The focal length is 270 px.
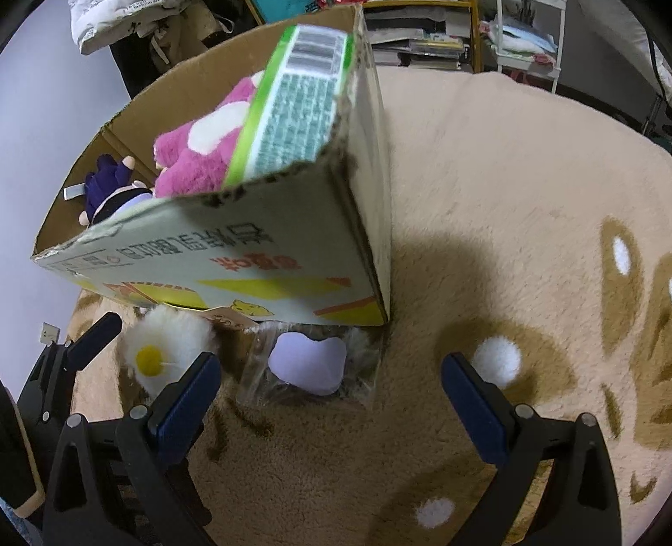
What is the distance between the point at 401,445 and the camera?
0.363ft

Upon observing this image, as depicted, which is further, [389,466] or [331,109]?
[389,466]

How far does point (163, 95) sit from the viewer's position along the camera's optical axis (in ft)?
0.46

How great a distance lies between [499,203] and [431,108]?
0.393ft

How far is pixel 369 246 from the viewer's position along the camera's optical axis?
61mm

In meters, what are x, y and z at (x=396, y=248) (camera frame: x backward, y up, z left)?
(-0.153, 0.014, -0.035)

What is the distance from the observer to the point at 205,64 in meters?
0.12

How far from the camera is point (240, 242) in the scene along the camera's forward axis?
0.06m

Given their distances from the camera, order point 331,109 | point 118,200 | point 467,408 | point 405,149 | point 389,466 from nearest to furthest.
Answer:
point 331,109
point 467,408
point 389,466
point 118,200
point 405,149

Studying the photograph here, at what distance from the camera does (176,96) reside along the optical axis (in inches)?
5.66

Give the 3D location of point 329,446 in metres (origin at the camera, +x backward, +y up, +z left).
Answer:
(-0.119, -0.091, 0.003)

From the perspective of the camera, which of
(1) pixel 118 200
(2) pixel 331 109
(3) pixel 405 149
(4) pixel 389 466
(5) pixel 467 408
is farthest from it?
(3) pixel 405 149

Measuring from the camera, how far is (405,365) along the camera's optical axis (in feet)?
0.41

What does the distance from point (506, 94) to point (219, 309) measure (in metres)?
0.32

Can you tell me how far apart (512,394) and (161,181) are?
22.6 centimetres

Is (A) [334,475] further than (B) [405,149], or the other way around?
(B) [405,149]

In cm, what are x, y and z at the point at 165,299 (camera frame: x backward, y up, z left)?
(-12.4, -1.4, 9.3)

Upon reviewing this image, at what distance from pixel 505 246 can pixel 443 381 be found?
87 mm

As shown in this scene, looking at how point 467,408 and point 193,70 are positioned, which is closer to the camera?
point 467,408

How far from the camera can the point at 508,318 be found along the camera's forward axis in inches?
4.68

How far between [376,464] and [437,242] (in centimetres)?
12.6

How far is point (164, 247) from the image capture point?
0.06 m

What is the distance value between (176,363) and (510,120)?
306 mm
